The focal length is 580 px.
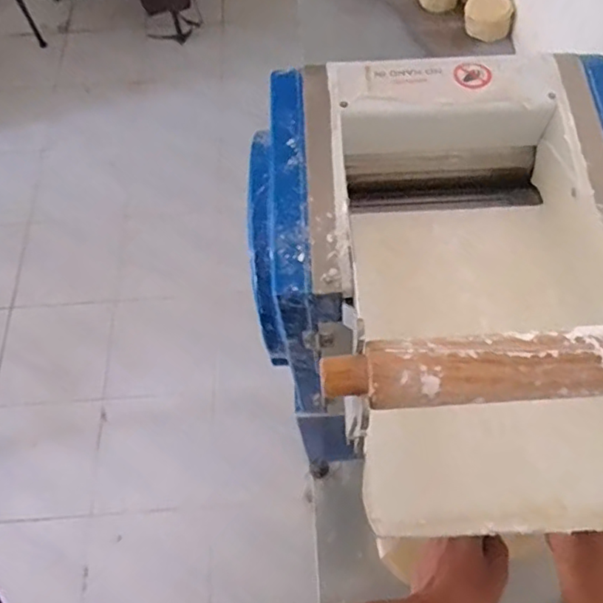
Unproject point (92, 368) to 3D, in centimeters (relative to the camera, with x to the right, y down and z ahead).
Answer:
(-57.3, 18.5, 162.9)

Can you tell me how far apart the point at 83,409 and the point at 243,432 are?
447 millimetres

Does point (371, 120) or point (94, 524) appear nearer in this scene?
point (371, 120)

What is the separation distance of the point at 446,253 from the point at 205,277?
49.00 inches

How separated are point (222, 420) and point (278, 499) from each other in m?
0.27

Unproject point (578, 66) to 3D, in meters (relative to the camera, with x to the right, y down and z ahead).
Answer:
(0.287, -0.244, 0.582)

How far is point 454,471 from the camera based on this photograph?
382mm

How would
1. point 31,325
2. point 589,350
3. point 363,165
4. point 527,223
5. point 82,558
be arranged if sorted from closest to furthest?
point 589,350 → point 527,223 → point 363,165 → point 82,558 → point 31,325

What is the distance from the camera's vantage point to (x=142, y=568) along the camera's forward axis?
1.38 meters

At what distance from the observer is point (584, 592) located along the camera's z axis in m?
0.42

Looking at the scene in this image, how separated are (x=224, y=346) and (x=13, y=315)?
596mm

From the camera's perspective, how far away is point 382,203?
0.65m

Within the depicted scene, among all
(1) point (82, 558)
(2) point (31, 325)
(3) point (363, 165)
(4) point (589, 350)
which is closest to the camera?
(4) point (589, 350)

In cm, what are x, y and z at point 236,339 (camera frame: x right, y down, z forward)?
(-18.1, 10.6, 162.4)

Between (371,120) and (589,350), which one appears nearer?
(589,350)

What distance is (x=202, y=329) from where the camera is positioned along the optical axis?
1.65 meters

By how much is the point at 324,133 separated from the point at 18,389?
1.34m

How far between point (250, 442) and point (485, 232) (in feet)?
3.42

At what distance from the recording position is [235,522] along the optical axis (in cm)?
137.4

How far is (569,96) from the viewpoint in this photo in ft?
1.85

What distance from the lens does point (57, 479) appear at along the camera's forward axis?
150.7 centimetres

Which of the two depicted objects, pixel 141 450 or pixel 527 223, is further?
pixel 141 450

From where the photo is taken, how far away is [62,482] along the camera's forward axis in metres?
1.50
